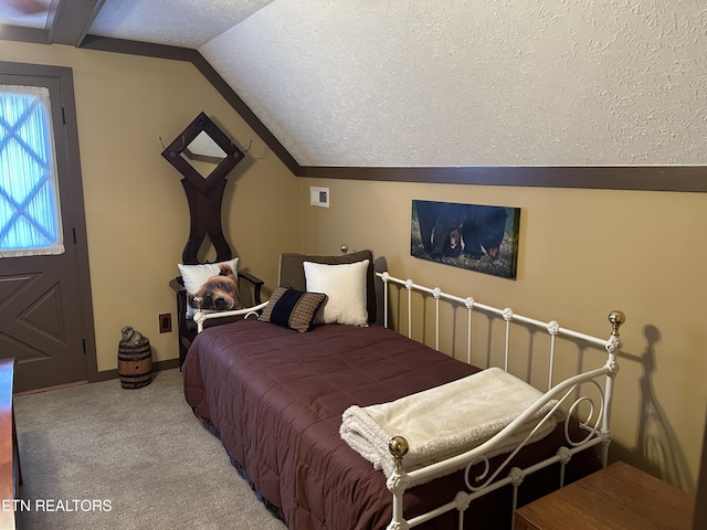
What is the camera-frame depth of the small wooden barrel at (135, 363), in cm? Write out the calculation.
Edge pixels: (144, 337), (144, 387)
Real size across the view ≈ 31.7 cm
Size in the image = 387 - 337 = 50 px
Focal length ≈ 530 px
Distance = focal length · real size / size in the image = 530 · 31.7 / 50 = 336.0 cm
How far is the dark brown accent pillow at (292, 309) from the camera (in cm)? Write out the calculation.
Edge pixels: (258, 319), (326, 296)
Real size across the view ≈ 39.8 cm
Size in the image = √((326 - 258)² + (319 - 296)²) = 72 px
Distance = focal length · real size / size in the image = 530 · 39.8 / 72 = 293.0 cm
